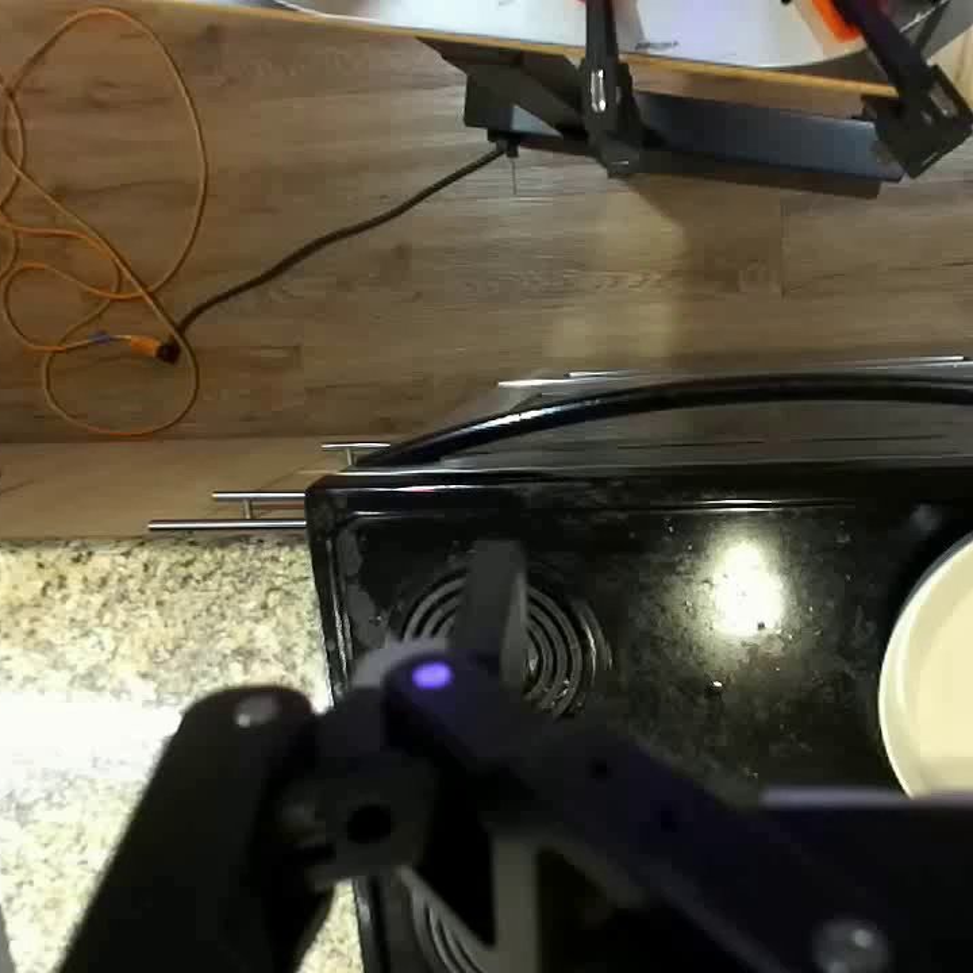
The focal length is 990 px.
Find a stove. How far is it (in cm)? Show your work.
Location: (735, 525)
Endpoints: (811, 398), (831, 784)
Span in the image = sqrt((831 - 811)^2 + (784 - 398)^2) = 387 px
True span: about 31.5 cm
Distance from the camera = focal length * true span / span in the image = 990 * 31.5 / 387 = 80.6 cm
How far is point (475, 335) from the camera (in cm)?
162.4
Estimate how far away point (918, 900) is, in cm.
8.4
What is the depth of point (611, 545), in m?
0.77
